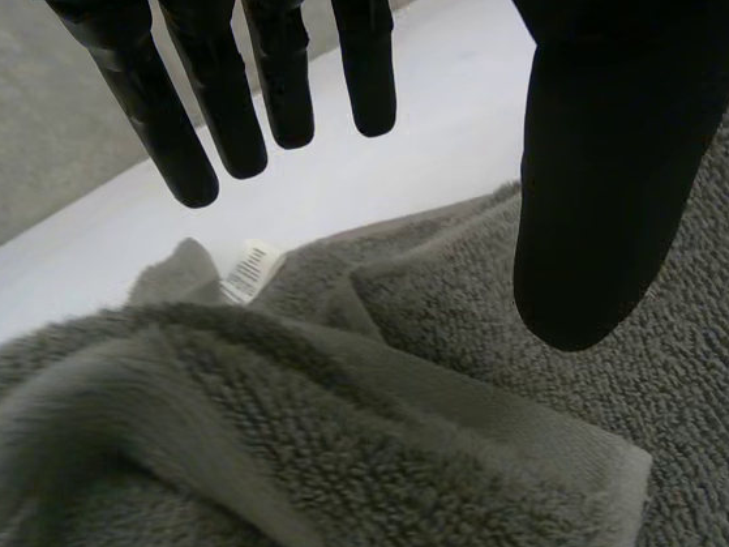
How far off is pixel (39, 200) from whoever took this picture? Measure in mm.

601 mm

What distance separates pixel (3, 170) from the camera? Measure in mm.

572 mm

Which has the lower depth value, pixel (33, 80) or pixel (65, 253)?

pixel (65, 253)

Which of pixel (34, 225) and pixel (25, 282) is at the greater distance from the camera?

pixel (34, 225)

